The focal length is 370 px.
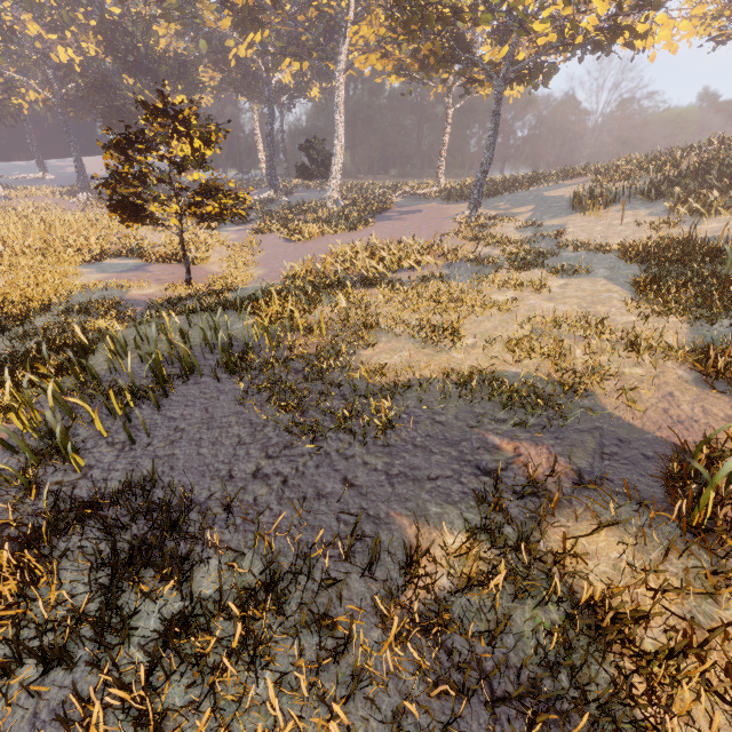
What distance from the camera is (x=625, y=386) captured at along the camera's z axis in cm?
630

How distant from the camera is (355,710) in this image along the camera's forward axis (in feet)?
10.4

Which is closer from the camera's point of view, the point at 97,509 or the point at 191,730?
the point at 191,730

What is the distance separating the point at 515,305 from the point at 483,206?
19.9 m

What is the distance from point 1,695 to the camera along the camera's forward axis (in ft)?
11.6

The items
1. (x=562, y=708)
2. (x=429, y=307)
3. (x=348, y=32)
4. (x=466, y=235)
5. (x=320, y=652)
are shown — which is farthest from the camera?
(x=348, y=32)

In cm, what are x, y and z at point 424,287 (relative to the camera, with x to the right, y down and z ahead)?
(202, -269, 1255)

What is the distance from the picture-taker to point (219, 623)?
3719 millimetres

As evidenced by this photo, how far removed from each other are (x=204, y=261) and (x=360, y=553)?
21693mm

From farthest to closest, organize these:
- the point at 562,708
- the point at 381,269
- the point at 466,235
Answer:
the point at 466,235
the point at 381,269
the point at 562,708

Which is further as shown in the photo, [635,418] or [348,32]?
[348,32]

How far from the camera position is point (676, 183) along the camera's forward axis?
18.2m

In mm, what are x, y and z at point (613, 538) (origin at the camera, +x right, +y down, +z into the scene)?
(2854, 1984, 4219)

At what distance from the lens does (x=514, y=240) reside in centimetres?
1648

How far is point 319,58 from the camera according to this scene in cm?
4006

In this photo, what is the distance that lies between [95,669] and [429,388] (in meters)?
6.09

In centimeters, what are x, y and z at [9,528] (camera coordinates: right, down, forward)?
(-527, 241, 541)

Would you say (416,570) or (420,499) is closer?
(416,570)

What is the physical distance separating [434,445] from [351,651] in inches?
121

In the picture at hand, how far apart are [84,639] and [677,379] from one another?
371 inches

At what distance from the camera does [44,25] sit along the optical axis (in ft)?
152

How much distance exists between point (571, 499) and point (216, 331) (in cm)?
950

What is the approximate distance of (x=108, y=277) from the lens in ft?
60.6
